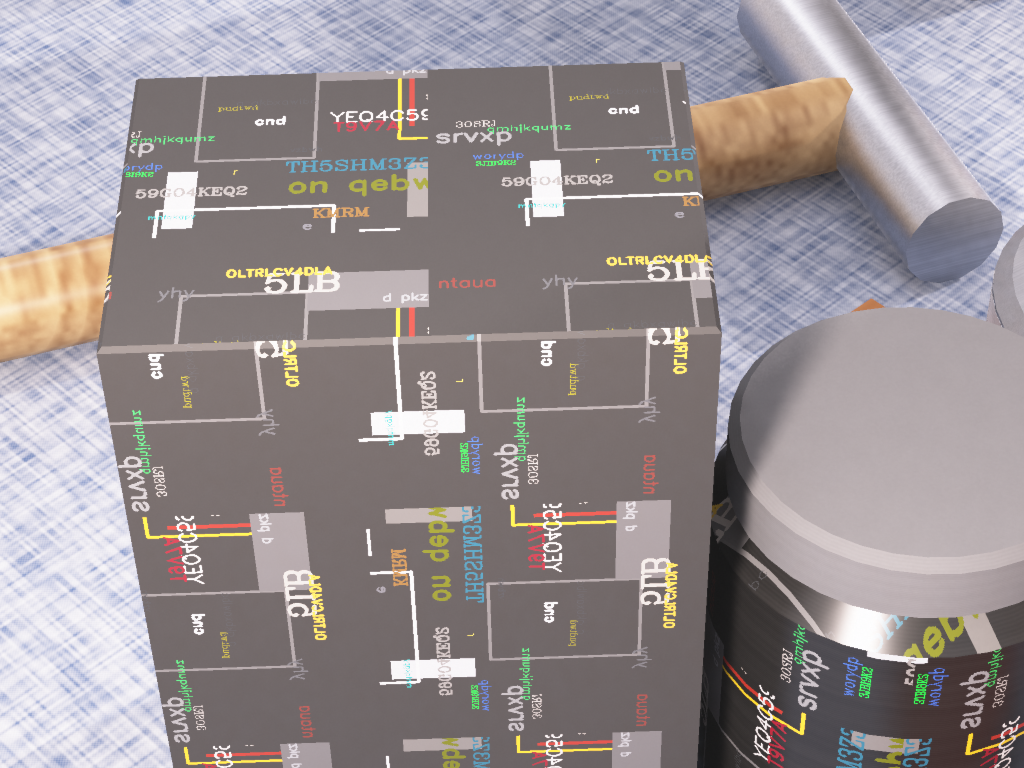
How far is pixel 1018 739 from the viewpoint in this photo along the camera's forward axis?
431 millimetres

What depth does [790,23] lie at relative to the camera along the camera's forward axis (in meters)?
0.650

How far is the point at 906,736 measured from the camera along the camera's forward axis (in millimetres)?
422

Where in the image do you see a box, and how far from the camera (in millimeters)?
(418, 414), 370 millimeters

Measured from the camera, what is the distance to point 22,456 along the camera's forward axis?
0.567 metres

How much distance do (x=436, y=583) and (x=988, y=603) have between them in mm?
94

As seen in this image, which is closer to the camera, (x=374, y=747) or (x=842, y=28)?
(x=374, y=747)

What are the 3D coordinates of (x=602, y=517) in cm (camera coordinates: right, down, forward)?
(1.5, 2.2, 38.7)

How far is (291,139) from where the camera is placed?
0.396 m

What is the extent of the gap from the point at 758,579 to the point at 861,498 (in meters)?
0.025

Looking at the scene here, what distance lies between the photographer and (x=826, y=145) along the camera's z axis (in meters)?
0.623

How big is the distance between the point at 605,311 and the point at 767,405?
0.230ft

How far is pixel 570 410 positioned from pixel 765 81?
320 mm

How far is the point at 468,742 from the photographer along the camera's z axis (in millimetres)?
426

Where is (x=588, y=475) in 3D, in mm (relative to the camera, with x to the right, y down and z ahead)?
(12, 15, 380)

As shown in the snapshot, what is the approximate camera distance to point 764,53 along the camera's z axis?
2.160 ft

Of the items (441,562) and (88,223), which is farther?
(88,223)

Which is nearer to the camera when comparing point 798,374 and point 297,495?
point 297,495
